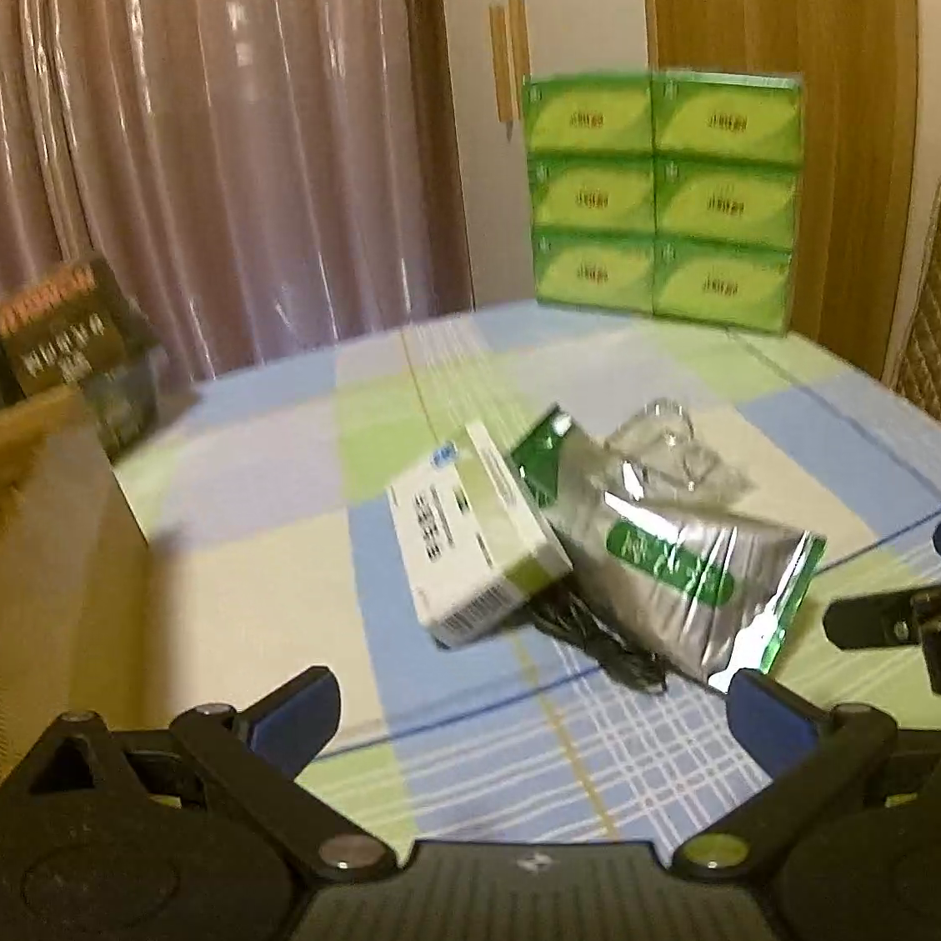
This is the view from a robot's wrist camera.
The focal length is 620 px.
The small white box seen at x=476, y=546 is fixed in place; which horizontal direction should the cardboard box seen at x=13, y=546 be shifted to reach it?
Answer: right
For a robot that picked up the green label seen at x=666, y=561, which way would it carry it to reach the small white box seen at x=476, y=546, left or right in the frame?
Answer: left
The small white box seen at x=476, y=546 wider than 40 mm?
Answer: yep
Toward the cardboard box seen at x=13, y=546: does the small white box seen at x=476, y=546 go closer to the camera or farther from the camera?
Answer: closer
Does sliding the cardboard box seen at x=13, y=546 across to the green label bring it closer to the camera or take it farther from the camera?
Answer: farther
